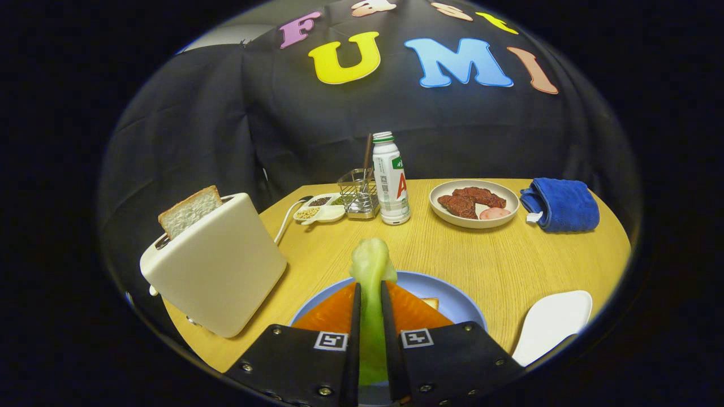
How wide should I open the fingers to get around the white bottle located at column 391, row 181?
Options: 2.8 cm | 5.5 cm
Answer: 5.5 cm
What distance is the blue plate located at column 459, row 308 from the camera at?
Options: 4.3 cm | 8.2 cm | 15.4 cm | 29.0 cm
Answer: 15.4 cm
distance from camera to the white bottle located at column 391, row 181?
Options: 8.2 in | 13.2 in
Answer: 13.2 in
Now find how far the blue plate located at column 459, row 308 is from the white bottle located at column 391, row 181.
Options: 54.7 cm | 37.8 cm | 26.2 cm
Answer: 26.2 cm
